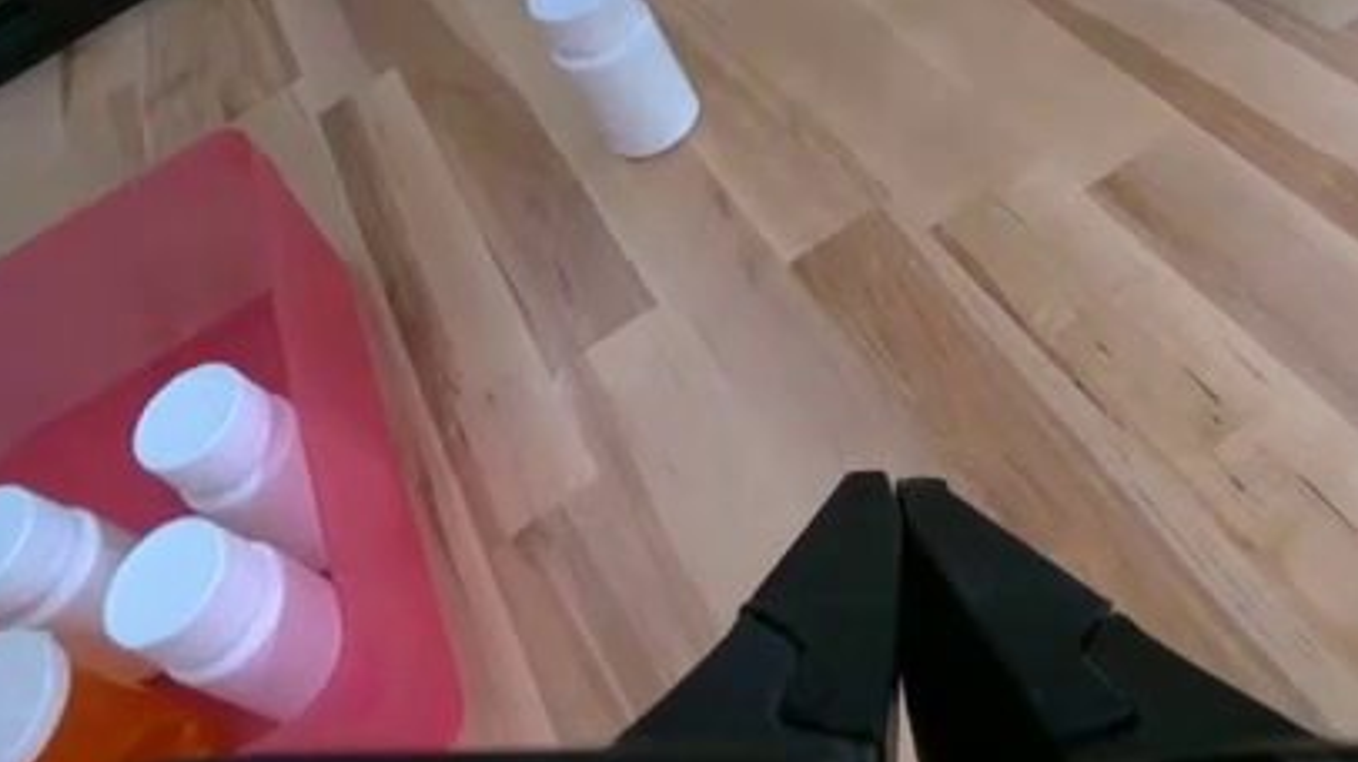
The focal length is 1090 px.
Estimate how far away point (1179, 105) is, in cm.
35.6
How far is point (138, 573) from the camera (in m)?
0.28
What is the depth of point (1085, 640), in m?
0.07
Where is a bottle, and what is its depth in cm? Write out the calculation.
Location: (219, 609)
Edges: (198, 686), (259, 541)
Size in pixels = √((259 - 198)² + (686 - 541)²) = 157 px
True size ≈ 3.9 cm
Depth = focal length · true size / size in pixels = 1090 · 3.9 / 157 = 27.1 cm
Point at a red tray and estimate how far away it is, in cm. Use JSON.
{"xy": [188, 275], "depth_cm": 42.9}
